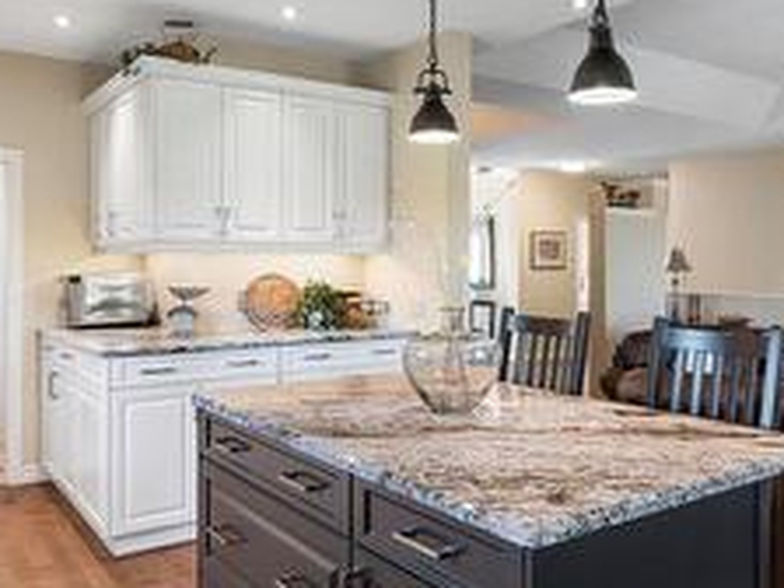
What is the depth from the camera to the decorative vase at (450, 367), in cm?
206.1
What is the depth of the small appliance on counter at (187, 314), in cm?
452.3
